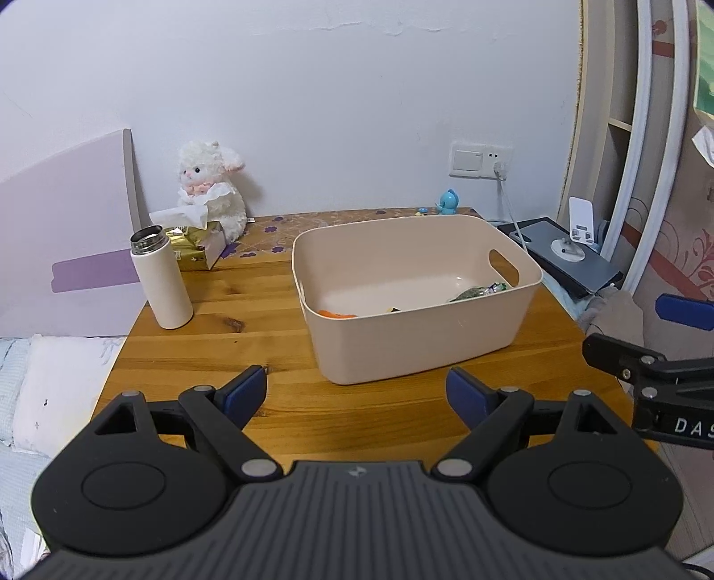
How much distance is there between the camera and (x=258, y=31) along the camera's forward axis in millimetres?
527

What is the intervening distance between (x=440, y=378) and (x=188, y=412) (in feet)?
1.153

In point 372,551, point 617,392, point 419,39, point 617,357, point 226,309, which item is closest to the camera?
point 372,551

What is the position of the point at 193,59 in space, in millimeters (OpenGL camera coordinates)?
(-363, 509, -535)

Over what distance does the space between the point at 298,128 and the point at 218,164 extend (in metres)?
0.198

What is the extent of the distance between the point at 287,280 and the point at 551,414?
0.516 metres

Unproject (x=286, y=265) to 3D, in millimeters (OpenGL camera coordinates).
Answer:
(-132, 45, -604)

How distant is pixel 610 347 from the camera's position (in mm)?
127

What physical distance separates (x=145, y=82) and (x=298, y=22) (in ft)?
1.229

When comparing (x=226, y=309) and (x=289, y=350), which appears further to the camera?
(x=226, y=309)

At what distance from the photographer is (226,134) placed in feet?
2.160

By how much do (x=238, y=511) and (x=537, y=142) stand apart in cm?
97.7

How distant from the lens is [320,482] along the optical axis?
55 millimetres

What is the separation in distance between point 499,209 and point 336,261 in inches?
23.72

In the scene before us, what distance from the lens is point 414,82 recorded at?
64.2cm

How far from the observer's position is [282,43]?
21.83 inches

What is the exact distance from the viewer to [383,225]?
19.00 inches

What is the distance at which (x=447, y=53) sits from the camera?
0.602m

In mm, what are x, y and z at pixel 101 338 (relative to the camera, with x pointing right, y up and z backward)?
(-760, -144, -759)

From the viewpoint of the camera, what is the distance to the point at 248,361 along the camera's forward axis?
0.414 m

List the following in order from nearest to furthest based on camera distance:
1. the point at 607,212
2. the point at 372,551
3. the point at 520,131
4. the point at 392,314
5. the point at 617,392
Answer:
the point at 372,551 → the point at 392,314 → the point at 617,392 → the point at 520,131 → the point at 607,212

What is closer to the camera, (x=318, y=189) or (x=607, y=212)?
(x=318, y=189)

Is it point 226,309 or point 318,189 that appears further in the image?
point 318,189
